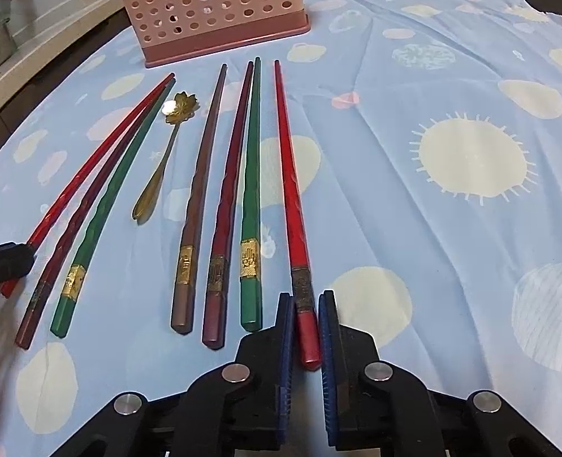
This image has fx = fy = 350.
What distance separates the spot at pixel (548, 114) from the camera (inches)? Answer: Looks like 6.6 inches.
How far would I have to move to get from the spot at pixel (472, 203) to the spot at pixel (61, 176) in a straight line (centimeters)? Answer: Around 27.6 centimeters.
